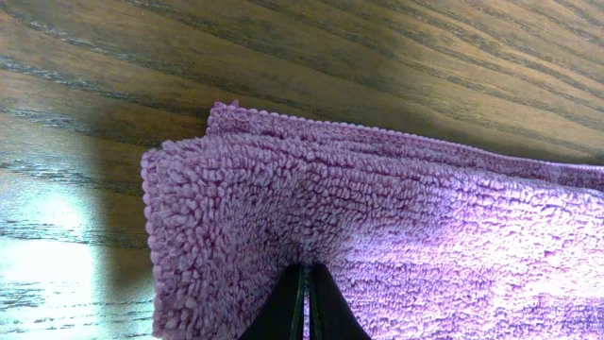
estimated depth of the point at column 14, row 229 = 0.074 m
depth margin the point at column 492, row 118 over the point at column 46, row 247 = 0.045 m
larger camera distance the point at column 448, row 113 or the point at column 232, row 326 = The point at column 448, row 113
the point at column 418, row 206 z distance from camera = 0.096 m
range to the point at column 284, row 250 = 0.090 m
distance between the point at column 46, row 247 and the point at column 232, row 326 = 0.052 m
